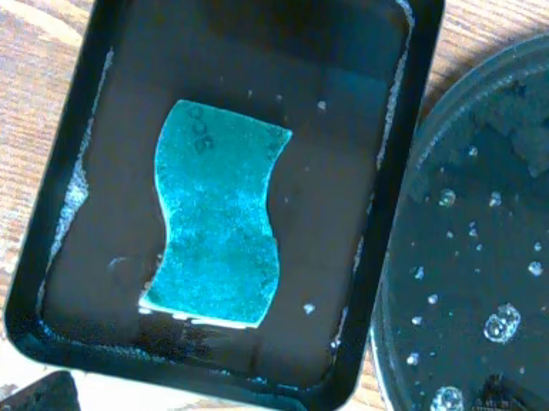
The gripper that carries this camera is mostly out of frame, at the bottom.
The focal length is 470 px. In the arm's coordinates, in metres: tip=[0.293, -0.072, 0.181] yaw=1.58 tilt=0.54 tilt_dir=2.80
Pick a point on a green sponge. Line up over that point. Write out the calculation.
Green sponge: pixel (213, 286)
Going straight down, the gripper lands at: (215, 306)
Gap right in the picture: about -0.002 m
Gap up in the picture: about 0.012 m
Picture right, in the arm's axes = (cos(yaw), sin(yaw)) = (cos(1.58), sin(1.58)) = (-0.009, 1.000)
Picture up, in the arm's axes = (-sin(yaw), cos(yaw)) = (-1.000, -0.009)
Move = gap right * picture right + gap up * picture up = -0.002 * (-0.009, 1.000) + 0.012 * (-1.000, -0.009) = (-0.012, -0.002) m
Target = tip + move = (0.293, -0.072) + (-0.012, -0.002) = (0.281, -0.074) m
Length of the move = sqrt((-0.012)^2 + (-0.002)^2) = 0.012 m
Already lined up (within 0.02 m)? 0.012 < 0.02, so yes
